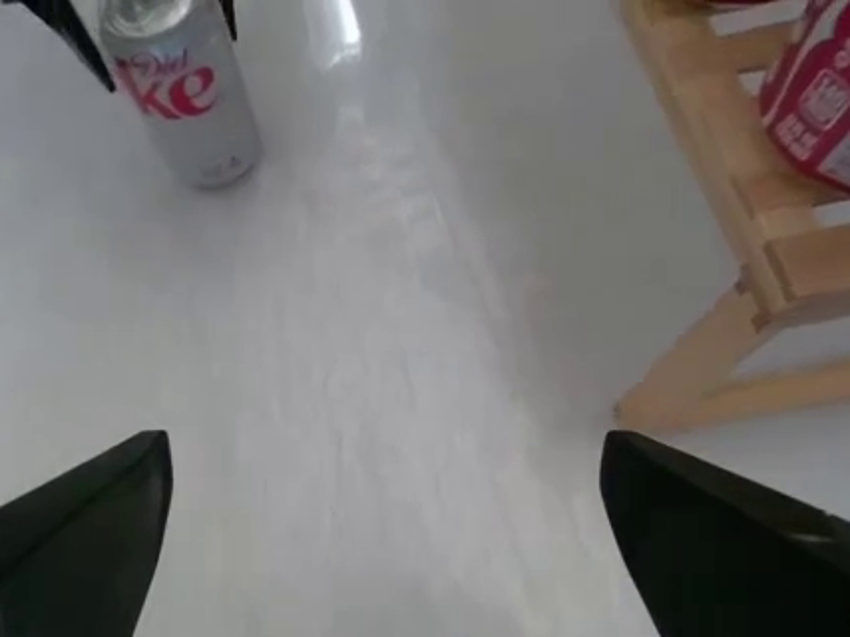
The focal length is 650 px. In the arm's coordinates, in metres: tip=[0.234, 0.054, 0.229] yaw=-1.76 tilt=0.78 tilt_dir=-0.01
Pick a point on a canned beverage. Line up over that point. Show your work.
Canned beverage: pixel (166, 36)
Spot straight below the gripper: (433, 582)
Error right in the image ≈ -0.113 m
Error up in the image ≈ 0.248 m
Image right, in the arm's axes = (cos(yaw), sin(yaw)) = (cos(-1.76), sin(-1.76)) = (-0.188, -0.982)
Image up, in the arm's axes = (-sin(yaw), cos(yaw)) = (0.982, -0.188)
Move = error right · image right + error up · image up = -0.113 · (-0.188, -0.982) + 0.248 · (0.982, -0.188) = (0.265, 0.064) m
Goal = tip + move = (0.234, 0.054) + (0.265, 0.064) = (0.499, 0.118) m
Length of the move = √(0.265² + 0.064²) = 0.273 m
Lined up already (within 0.02 m)? 0.273 ≥ 0.02, so no
